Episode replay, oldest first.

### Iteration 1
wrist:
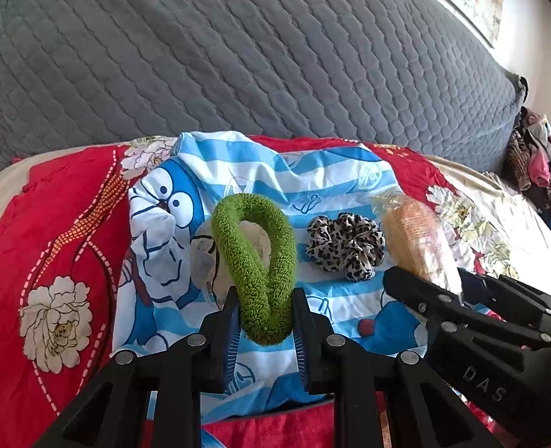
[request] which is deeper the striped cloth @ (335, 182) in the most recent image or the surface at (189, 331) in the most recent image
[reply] The striped cloth @ (335, 182) in the most recent image.
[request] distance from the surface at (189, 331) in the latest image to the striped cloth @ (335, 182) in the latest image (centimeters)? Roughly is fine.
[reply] 20 cm.

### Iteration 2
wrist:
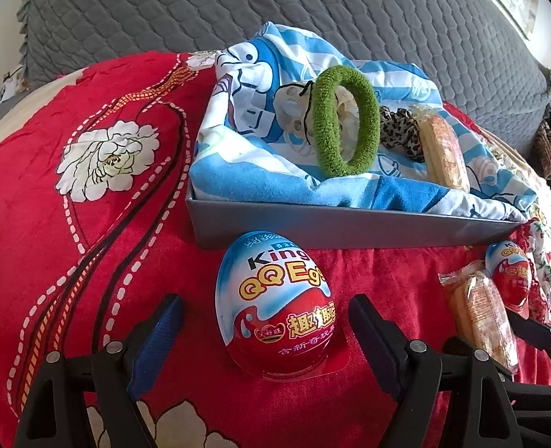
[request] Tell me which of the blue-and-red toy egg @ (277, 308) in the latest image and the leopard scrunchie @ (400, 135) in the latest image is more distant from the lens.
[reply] The leopard scrunchie.
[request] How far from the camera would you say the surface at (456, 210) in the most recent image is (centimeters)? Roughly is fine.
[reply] 13 cm.
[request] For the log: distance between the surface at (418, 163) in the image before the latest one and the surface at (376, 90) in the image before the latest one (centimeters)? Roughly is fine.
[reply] 22 cm.
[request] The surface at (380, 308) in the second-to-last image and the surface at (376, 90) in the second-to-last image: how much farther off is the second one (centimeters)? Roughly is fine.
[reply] 29 cm.
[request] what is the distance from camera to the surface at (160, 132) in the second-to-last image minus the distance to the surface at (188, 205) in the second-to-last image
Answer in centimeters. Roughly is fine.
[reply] 20 cm.
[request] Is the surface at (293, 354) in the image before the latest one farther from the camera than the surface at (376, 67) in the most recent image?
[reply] Nope.
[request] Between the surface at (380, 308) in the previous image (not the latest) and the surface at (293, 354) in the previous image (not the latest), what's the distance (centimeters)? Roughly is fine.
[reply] 9 cm.
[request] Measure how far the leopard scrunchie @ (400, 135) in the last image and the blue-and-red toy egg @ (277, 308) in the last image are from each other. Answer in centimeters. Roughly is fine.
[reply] 21 cm.
